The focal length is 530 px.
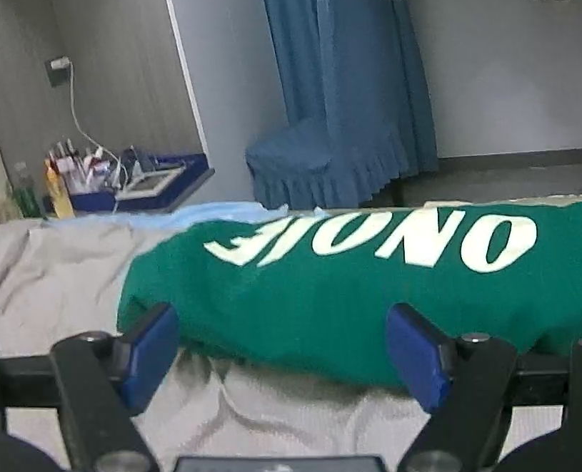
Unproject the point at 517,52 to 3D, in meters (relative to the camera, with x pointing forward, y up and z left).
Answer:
(1.919, 0.730, -0.929)

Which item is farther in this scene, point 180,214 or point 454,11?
point 454,11

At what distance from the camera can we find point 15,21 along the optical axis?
4.367ft

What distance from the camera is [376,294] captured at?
443 millimetres

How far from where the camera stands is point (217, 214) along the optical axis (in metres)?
1.001

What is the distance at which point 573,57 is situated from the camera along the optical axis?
1858mm

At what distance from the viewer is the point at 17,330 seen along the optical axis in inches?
28.77

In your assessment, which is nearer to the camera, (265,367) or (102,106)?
(265,367)

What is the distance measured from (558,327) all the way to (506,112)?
1907mm

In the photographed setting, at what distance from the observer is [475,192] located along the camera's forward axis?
1.994 meters

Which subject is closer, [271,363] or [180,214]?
[271,363]

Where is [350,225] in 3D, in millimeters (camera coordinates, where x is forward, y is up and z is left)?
(542, 10, -61)

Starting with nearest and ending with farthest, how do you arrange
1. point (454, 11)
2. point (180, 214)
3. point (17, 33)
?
point (180, 214), point (17, 33), point (454, 11)

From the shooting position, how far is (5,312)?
0.777m

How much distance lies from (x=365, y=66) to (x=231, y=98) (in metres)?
0.475

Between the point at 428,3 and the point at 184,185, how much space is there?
4.111 ft

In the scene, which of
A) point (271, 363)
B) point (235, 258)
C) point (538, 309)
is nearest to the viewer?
point (538, 309)

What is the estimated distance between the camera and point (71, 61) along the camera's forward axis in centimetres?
153.7

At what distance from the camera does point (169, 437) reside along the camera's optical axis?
0.468 m

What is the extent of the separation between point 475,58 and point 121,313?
74.89 inches

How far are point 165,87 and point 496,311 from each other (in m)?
1.317

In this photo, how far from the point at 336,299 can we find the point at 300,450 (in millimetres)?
137

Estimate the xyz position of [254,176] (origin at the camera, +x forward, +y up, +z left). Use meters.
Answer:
(1.813, 0.205, 0.125)
